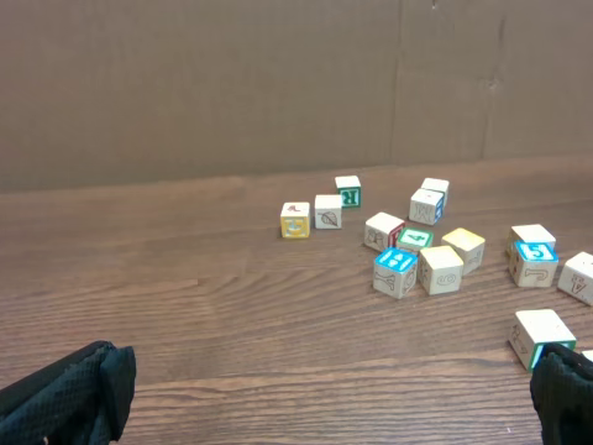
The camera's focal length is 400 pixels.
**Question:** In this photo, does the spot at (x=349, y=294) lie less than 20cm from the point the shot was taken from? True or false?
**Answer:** false

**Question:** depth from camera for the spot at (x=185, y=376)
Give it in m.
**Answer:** Somewhere near 0.302m.

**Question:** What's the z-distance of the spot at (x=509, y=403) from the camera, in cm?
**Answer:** Around 26.0cm.

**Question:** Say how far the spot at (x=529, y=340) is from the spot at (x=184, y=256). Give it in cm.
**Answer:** My estimate is 33.6cm.

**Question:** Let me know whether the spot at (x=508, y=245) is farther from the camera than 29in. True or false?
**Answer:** false

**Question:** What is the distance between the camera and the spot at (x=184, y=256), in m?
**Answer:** I'd say 0.443m.

